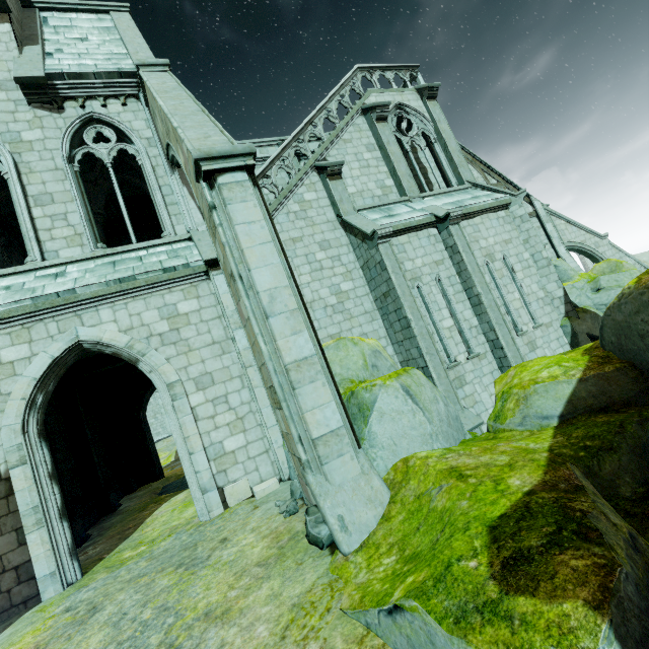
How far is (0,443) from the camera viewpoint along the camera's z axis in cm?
665

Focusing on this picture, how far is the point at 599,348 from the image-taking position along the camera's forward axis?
19.8 feet

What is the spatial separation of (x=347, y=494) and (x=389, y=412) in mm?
1514

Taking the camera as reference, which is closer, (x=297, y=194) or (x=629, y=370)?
(x=629, y=370)

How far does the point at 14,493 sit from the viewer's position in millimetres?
6535

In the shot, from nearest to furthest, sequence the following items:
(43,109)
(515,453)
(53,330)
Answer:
(515,453), (53,330), (43,109)

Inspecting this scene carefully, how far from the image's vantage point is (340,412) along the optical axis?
15.3 feet

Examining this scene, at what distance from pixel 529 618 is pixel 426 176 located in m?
19.0

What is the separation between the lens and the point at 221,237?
488 cm

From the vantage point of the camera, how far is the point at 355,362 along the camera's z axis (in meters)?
6.58

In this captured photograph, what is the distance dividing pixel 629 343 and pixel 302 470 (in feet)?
17.2

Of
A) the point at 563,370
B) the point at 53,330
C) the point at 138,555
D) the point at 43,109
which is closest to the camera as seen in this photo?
the point at 563,370

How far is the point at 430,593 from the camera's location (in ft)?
7.45

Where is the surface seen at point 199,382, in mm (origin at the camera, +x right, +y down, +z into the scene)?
(-3106, 1446, 8047)

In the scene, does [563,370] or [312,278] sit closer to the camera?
[563,370]

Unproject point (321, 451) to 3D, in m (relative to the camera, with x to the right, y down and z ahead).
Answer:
(-0.03, 1.72, 4.39)

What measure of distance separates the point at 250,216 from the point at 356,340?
10.9 ft

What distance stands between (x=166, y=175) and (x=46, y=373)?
635cm

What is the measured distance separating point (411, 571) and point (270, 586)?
82.0 inches

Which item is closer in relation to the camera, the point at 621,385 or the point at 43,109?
the point at 621,385

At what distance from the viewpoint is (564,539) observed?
2.29m

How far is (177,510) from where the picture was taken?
9320mm

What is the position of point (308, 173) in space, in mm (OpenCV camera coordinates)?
(-588, -5638, 12148)
